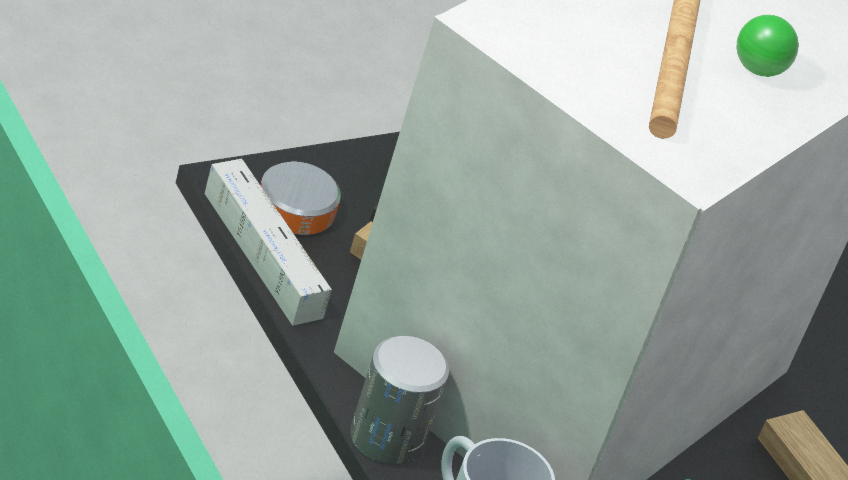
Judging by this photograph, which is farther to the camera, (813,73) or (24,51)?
(24,51)

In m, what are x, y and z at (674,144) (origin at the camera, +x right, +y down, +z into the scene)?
(0.219, -0.084, 2.264)

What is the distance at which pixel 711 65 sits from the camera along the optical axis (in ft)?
7.76

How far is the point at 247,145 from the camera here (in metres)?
3.95

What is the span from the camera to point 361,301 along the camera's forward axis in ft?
8.33

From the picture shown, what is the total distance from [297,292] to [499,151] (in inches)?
13.68

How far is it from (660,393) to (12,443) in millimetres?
609

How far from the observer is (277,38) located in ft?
13.67

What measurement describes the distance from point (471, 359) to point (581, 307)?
16.7cm

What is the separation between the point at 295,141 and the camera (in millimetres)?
3985

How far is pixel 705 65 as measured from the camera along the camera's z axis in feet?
7.75

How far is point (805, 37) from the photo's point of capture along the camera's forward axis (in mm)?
2435

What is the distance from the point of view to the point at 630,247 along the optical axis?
7.458 feet

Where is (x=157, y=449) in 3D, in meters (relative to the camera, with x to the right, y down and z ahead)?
(-0.202, 0.159, 1.961)

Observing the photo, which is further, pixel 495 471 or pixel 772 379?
pixel 772 379

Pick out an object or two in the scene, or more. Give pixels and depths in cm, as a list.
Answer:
- box (267, 242): 262.9 cm

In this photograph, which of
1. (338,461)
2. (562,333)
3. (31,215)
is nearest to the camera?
(31,215)

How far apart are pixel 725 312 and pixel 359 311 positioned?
365 millimetres
